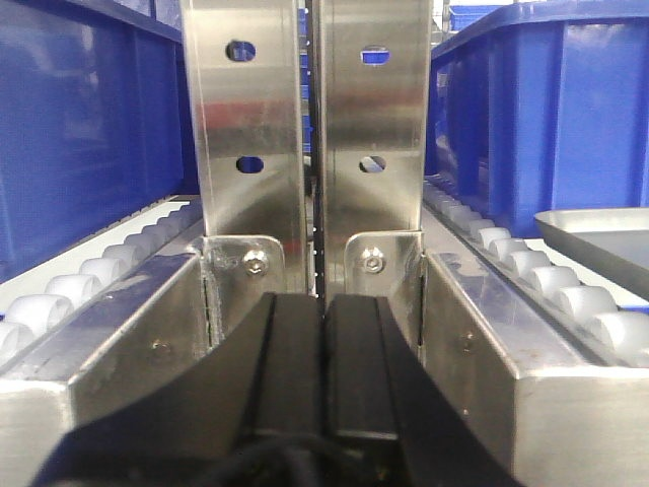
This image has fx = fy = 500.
I want to know how far the surface at (411,60) is from the flat silver tray at (599,232).
A. 397 millimetres
B. 223 millimetres
B
How much further from the lens than the surface at (31,435) is the surface at (490,311)?
A. 103 millimetres
B. 56 millimetres
C. 30 millimetres
D. 16 millimetres
B
Work out which of the surface at (327,361) and the surface at (568,83) is closer to the camera.
A. the surface at (327,361)
B. the surface at (568,83)
A
From the camera, how far is the flat silver tray at (599,232)?
A. 136 millimetres
B. 220 millimetres
C. 357 millimetres
C
